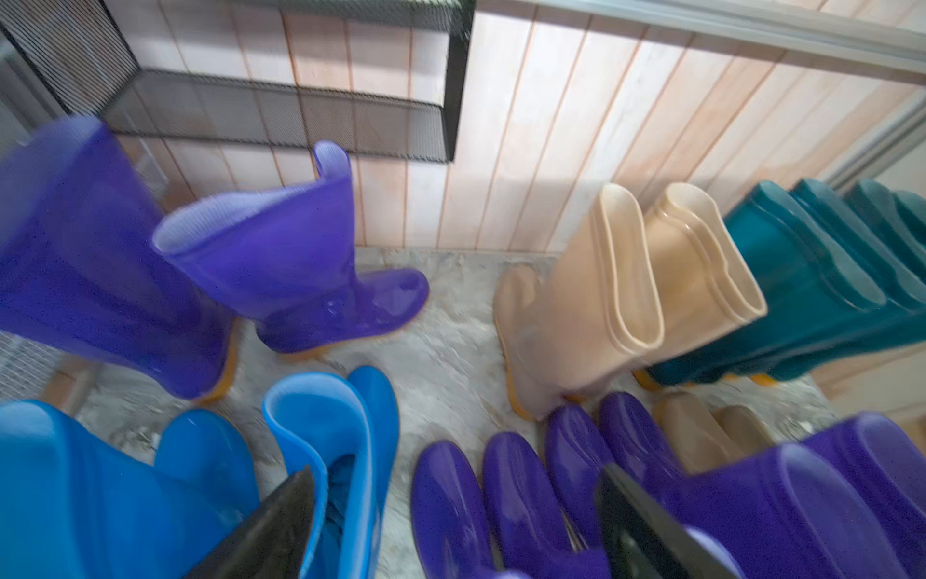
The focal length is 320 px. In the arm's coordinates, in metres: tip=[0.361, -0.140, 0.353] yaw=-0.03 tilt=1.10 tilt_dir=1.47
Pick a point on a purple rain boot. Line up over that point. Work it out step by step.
Purple rain boot: pixel (522, 507)
Where the gripper would land: (412, 528)
Error right in the image ≈ 0.114 m
Error up in the image ≈ 0.016 m
Image right, in the arm's axes = (cos(yaw), sin(yaw)) = (cos(-0.03), sin(-0.03)) = (1.000, -0.030)
Image up, in the arm's axes = (-sin(yaw), cos(yaw)) = (0.030, 1.000)
Move = error right * image right + error up * image up = 0.114 * (1.000, -0.030) + 0.016 * (0.030, 1.000) = (0.114, 0.013) m
Target = tip + move = (0.361, -0.140) + (0.114, 0.013) = (0.475, -0.127) m
Distance to move = sqrt(0.114^2 + 0.013^2) = 0.115 m
Lined up before moving (within 0.02 m)? 0.115 >= 0.02, so no
